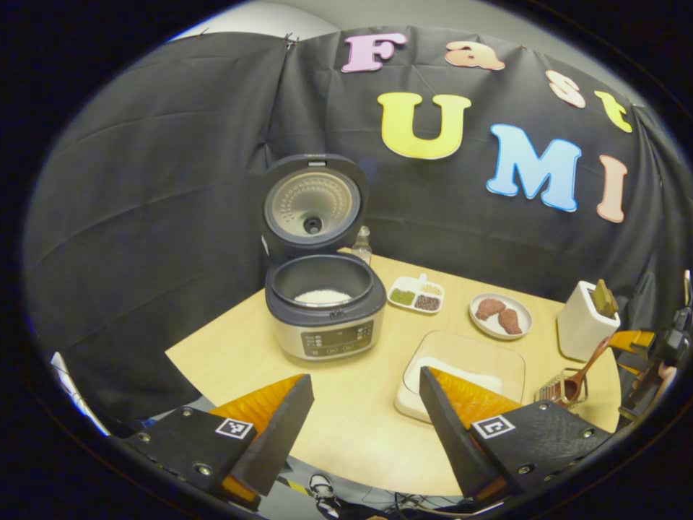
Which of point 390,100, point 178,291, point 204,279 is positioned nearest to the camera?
point 390,100

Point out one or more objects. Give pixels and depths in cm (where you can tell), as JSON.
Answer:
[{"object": "rice cooker", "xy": [325, 318], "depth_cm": 39.1}, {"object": "spoon", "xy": [582, 372]}]

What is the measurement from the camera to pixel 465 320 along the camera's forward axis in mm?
606

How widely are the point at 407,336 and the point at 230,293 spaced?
0.890 m

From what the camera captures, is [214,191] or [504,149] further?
[214,191]

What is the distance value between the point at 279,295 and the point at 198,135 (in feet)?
2.875

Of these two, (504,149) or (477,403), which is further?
(504,149)

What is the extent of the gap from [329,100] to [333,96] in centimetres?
2.8

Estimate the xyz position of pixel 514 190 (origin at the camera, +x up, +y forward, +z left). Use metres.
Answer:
(0.306, 0.658, -0.618)

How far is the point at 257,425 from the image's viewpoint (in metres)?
0.072

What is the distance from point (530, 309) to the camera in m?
0.630

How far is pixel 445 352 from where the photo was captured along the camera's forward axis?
1.515 ft

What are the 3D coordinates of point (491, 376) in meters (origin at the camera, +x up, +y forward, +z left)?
(-0.311, 0.394, -0.332)

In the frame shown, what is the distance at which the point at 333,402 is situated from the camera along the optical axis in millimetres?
370

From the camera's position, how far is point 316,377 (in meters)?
0.430

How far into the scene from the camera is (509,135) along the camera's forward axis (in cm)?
56.9

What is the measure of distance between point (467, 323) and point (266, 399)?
648mm

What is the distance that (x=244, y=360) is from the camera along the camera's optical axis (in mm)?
452
